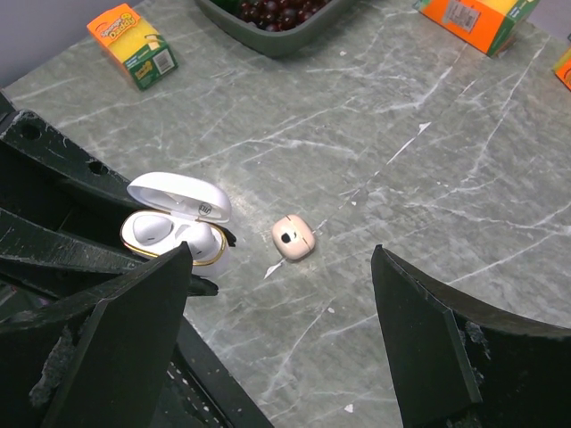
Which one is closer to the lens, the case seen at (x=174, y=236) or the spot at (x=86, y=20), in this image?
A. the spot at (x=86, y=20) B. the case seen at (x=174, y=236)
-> B.
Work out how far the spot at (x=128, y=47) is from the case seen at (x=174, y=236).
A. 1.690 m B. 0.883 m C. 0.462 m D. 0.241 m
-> C.
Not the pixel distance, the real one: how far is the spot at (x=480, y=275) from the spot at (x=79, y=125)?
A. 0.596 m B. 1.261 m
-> A.
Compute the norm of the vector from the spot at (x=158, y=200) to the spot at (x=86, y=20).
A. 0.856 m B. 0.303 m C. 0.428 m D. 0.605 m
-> D.
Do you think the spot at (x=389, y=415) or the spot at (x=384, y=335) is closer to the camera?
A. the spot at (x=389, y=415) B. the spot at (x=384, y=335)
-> B.
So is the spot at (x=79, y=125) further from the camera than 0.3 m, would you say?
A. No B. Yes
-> B.
